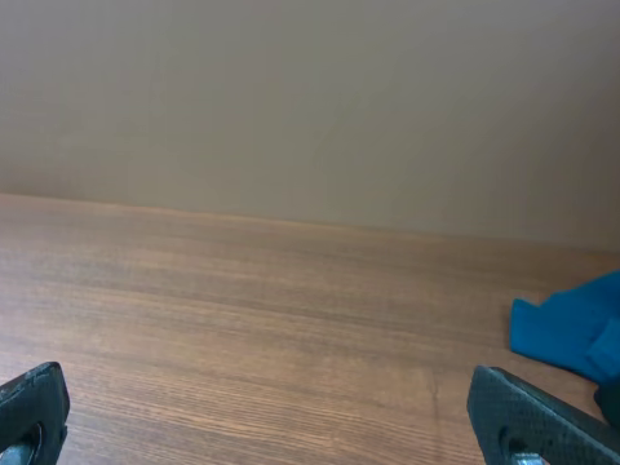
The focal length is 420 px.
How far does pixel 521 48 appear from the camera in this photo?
0.498 metres

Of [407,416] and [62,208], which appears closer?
[407,416]

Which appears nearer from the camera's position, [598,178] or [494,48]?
[494,48]

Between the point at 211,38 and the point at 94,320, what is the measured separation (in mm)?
372

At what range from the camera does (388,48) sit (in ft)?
1.682

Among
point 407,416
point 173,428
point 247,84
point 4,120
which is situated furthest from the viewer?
point 4,120

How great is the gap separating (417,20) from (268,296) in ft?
1.189

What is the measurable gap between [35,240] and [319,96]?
1.385ft

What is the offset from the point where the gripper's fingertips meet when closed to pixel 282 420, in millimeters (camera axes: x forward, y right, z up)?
(214, -13, -105)

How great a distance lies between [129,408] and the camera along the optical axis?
0.999 feet

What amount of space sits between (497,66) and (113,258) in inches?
20.39

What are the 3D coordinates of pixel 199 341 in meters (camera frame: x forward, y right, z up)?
(0.378, -0.102, -0.100)

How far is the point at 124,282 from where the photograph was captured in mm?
455

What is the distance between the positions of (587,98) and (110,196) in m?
0.669

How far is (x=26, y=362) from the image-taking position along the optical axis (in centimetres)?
33.6

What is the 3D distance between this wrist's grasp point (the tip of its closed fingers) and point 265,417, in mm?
240

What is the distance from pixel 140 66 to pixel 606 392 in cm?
61.9

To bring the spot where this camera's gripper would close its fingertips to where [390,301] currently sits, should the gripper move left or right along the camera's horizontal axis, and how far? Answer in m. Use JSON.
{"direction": "right", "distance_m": 0.093}

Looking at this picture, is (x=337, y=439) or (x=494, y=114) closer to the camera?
(x=337, y=439)

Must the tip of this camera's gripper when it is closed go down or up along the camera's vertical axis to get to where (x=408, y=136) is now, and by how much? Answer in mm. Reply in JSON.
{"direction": "up", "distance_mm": 160}

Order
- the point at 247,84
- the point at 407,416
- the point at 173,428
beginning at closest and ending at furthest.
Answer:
the point at 173,428 < the point at 407,416 < the point at 247,84

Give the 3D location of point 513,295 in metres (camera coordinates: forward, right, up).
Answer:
(0.483, 0.225, -0.070)

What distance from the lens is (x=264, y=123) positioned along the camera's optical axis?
571 mm

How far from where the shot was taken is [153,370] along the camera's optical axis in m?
0.341

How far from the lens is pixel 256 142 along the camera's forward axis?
0.585 meters

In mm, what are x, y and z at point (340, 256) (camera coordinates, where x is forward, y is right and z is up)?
(542, 38, -31)

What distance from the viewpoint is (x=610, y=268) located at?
556mm
